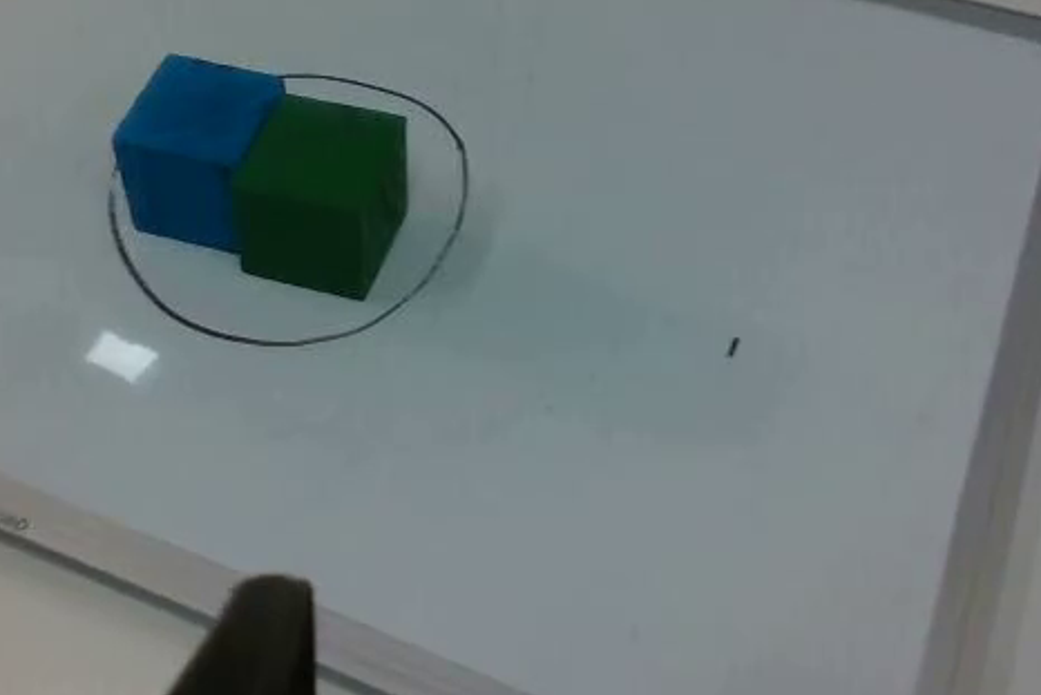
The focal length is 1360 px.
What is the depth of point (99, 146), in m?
0.56
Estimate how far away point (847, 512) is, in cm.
42.8
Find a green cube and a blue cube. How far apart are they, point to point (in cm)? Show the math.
Green cube: pixel (318, 186), depth ≈ 46.2 cm
Blue cube: pixel (188, 130), depth ≈ 48.1 cm
Gap across the image ≈ 5.1 cm
Depth gap = 48.1 − 46.2 = 1.9 cm
Distance = √(gap across the image² + depth gap²) = √(5.1² + 1.9²) = 5.4 cm
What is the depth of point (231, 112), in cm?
48.7
